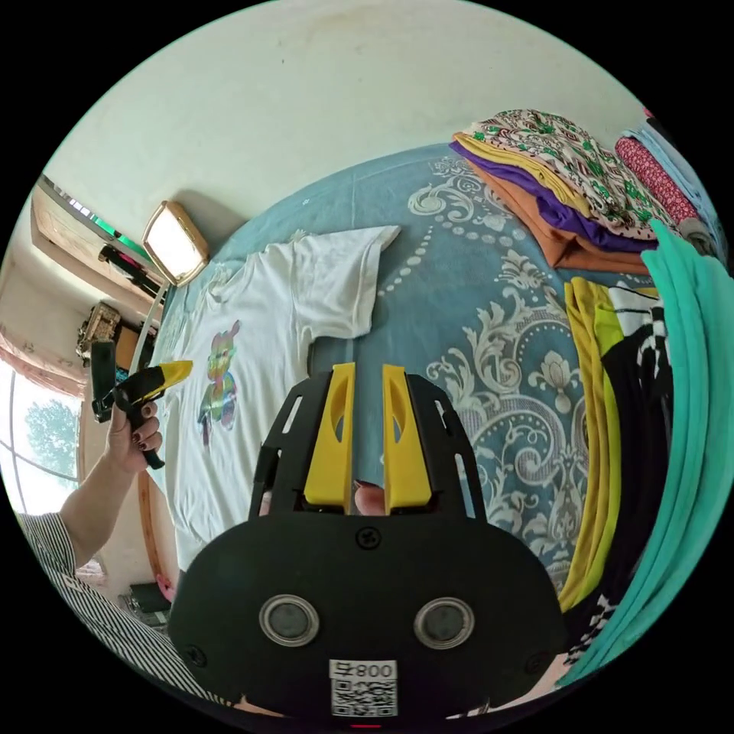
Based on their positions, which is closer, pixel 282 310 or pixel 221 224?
pixel 282 310

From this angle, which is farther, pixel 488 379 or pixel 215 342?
pixel 215 342

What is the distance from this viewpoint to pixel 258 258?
0.477m

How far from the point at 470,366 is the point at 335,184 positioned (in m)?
0.637

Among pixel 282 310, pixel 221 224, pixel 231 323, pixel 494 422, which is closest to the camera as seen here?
pixel 494 422

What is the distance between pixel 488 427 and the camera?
0.196 meters

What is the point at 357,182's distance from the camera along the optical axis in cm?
44.0

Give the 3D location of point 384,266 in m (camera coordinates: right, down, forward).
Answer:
(0.027, -0.170, 0.317)

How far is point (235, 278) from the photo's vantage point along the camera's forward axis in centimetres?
50.8

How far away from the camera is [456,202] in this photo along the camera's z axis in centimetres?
29.8

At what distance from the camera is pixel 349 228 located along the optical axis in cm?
38.8

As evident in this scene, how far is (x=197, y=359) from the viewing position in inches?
19.51

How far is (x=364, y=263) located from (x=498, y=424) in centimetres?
29.5

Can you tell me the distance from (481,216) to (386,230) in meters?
0.166

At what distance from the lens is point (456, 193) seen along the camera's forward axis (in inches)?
12.03

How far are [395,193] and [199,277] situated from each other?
36.60 inches

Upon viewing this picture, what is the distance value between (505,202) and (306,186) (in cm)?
64.7

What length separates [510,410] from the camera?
19.2cm

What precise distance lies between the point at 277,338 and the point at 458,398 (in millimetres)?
313

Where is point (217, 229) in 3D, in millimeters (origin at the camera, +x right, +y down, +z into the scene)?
(-691, -658, 707)

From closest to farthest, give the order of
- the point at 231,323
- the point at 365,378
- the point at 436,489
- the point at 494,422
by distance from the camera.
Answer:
1. the point at 436,489
2. the point at 494,422
3. the point at 365,378
4. the point at 231,323

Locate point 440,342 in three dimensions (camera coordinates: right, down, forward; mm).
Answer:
(87, -36, 244)

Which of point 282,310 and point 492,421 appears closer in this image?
point 492,421
